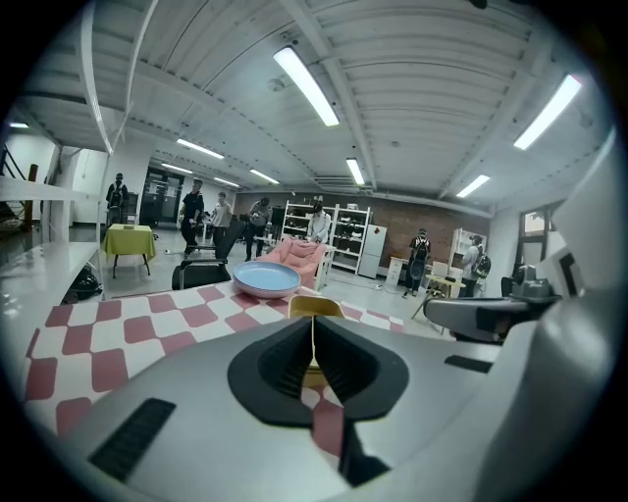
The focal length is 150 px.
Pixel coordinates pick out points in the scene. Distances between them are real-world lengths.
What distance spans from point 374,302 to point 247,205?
5511 millimetres

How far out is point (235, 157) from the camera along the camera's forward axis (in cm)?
378.9

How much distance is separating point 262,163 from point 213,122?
207.0 centimetres

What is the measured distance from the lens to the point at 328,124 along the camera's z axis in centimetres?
171.4

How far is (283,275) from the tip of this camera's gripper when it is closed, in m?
0.531

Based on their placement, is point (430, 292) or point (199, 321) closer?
point (199, 321)

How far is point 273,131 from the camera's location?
257.1 centimetres

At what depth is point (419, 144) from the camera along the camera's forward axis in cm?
199.6

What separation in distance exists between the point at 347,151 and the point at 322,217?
1.635 metres

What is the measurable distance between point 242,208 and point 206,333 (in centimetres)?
622.2

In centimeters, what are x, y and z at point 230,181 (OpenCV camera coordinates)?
(-303.3, -239.4, 485.5)

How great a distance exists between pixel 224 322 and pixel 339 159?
156.61 inches

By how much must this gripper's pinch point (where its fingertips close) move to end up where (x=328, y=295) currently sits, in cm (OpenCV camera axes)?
(28.1, 81.9, 240.1)

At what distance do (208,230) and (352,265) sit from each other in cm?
485.7

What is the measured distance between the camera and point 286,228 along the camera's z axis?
5340 mm

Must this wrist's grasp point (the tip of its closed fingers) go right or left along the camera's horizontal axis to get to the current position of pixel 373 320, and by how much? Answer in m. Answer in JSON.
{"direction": "right", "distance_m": 0.189}

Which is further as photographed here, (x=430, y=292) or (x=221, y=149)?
(x=221, y=149)

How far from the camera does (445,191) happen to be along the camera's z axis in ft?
9.703

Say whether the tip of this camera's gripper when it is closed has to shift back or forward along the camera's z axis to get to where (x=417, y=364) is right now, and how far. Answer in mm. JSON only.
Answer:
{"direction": "back", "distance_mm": 68}

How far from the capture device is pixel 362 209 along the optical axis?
14.995 ft

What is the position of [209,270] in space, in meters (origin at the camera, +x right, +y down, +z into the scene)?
(-1.022, 0.242, 1.302)

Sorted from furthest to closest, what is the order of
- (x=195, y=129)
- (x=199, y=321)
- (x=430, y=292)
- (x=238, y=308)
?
(x=195, y=129) → (x=430, y=292) → (x=238, y=308) → (x=199, y=321)

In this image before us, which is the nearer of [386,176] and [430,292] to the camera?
[430,292]

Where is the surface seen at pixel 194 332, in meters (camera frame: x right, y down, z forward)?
(-0.237, 0.176, 0.228)

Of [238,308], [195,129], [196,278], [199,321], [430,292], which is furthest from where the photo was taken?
[195,129]

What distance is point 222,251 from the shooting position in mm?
1236

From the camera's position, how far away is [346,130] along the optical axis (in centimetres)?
224.3
